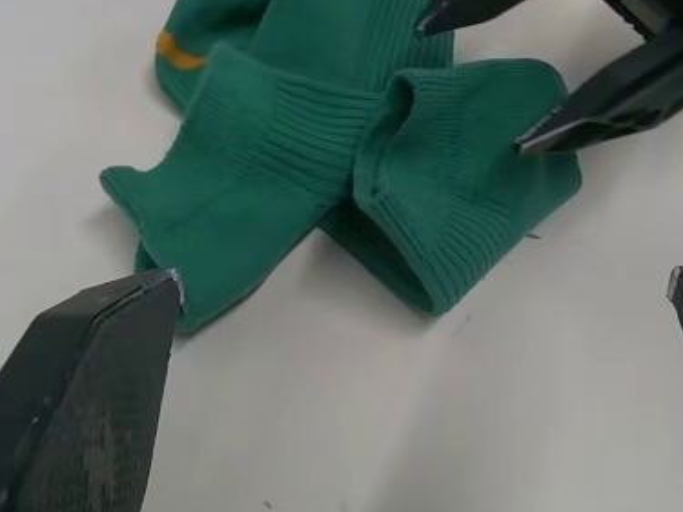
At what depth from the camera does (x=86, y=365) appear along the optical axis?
71 millimetres

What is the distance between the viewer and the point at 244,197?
8.16 inches

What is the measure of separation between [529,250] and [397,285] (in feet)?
0.168

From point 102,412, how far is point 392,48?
0.187 m

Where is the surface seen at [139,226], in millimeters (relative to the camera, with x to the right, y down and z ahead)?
(-54, -8, 194)

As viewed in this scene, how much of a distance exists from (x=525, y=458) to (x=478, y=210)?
0.075 metres

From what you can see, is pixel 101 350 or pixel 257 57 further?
pixel 257 57

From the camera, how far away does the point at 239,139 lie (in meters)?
0.210

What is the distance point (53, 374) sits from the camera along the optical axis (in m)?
0.068

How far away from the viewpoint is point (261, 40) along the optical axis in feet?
0.767

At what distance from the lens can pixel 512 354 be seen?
20.8cm

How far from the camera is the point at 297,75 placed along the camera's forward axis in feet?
0.719

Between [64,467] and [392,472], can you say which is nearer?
[64,467]

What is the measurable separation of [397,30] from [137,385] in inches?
7.16

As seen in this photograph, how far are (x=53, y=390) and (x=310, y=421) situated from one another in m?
0.120

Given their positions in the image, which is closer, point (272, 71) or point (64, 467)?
point (64, 467)

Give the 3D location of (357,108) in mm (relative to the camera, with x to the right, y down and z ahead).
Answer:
(5, -44, 215)

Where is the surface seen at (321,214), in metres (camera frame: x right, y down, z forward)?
(-0.006, -0.013, 0.216)

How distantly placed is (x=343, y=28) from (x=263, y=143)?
5.3 centimetres

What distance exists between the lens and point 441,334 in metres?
0.207

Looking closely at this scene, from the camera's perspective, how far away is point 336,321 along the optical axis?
0.203 metres
